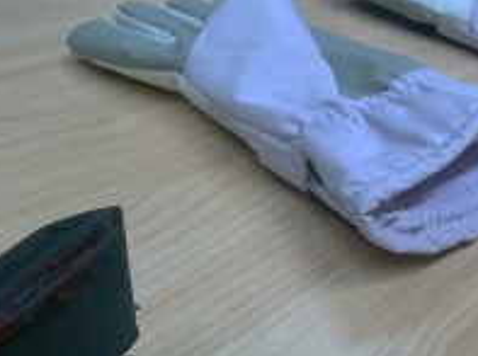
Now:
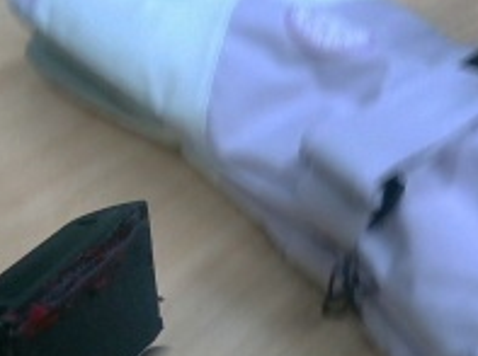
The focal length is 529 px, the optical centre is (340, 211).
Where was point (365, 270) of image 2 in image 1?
moved
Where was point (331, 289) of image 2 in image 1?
hidden
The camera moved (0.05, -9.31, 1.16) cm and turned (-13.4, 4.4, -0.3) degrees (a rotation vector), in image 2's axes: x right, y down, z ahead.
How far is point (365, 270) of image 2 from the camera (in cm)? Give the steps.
In image 1: it moved, so can't triangulate
Depth by eye ≈ 15.4 cm
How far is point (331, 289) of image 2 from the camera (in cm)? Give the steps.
In image 1: hidden, so can't triangulate
Depth by eye ≈ 19.4 cm
